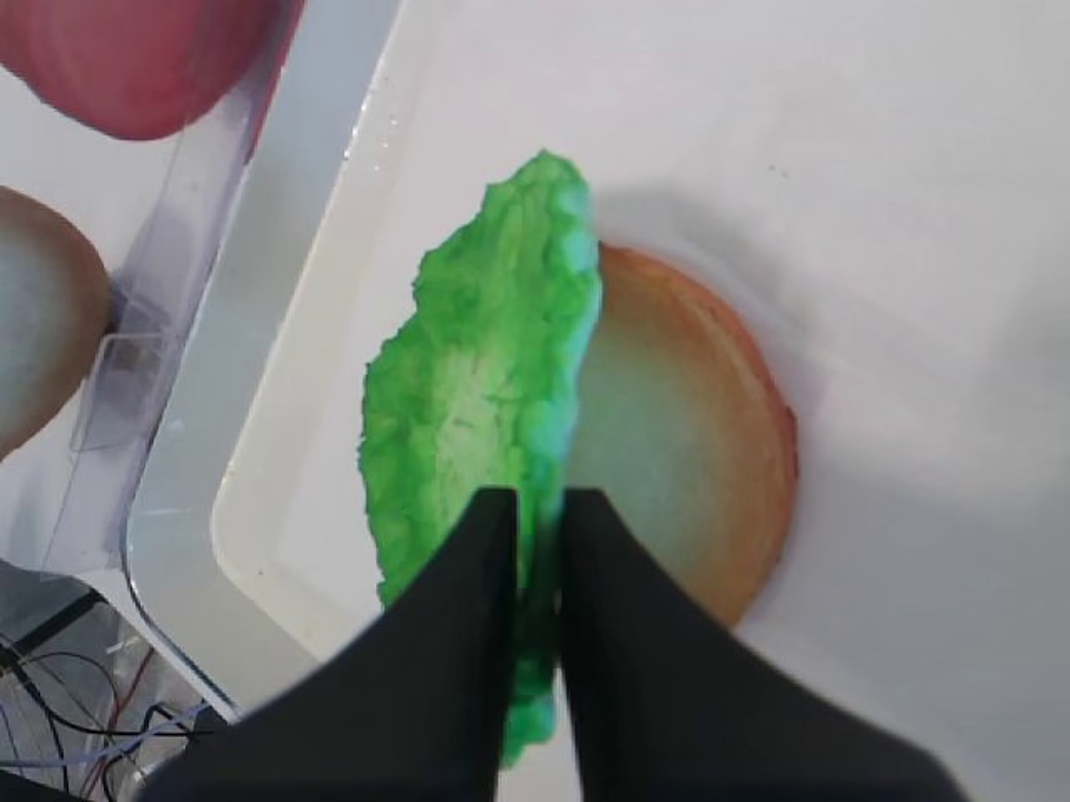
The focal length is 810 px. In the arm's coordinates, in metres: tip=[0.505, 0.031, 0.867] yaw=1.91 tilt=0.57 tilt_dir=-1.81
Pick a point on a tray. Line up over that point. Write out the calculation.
Tray: at (270, 503)
Spot straight below the gripper: (536, 542)
Gap right in the picture: about -0.139 m
Gap up in the picture: about -0.026 m, after correcting for the viewing angle (in raw pixels, the point is above the landing spot)
Picture right, in the arm's axes = (cos(yaw), sin(yaw)) = (cos(1.91), sin(1.91)) = (-0.333, 0.943)
Picture up, in the arm's axes = (-sin(yaw), cos(yaw)) = (-0.943, -0.333)
Move = gap right * picture right + gap up * picture up = -0.139 * (-0.333, 0.943) + (-0.026) * (-0.943, -0.333) = (0.071, -0.122) m
New position = tip + move = (0.505, 0.031) + (0.071, -0.122) = (0.576, -0.091) m
Distance to move = sqrt(0.071^2 + (-0.122)^2) = 0.141 m
Lined up before the move (within 0.02 m)? 0.141 >= 0.02, so no
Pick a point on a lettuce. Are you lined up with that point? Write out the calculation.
Lettuce: at (477, 420)
Spot straight below the gripper: (536, 542)
Gap right in the picture: about -0.016 m
Gap up in the picture: about 0.016 m
Picture right, in the arm's axes = (cos(yaw), sin(yaw)) = (cos(1.91), sin(1.91)) = (-0.333, 0.943)
Picture up, in the arm's axes = (-sin(yaw), cos(yaw)) = (-0.943, -0.333)
Move = gap right * picture right + gap up * picture up = -0.016 * (-0.333, 0.943) + 0.016 * (-0.943, -0.333) = (-0.010, -0.020) m
New position = tip + move = (0.505, 0.031) + (-0.010, -0.020) = (0.495, 0.011) m
Distance to move = sqrt((-0.010)^2 + (-0.020)^2) = 0.022 m
Lined up (within 0.02 m)? 0.022 >= 0.02, so no
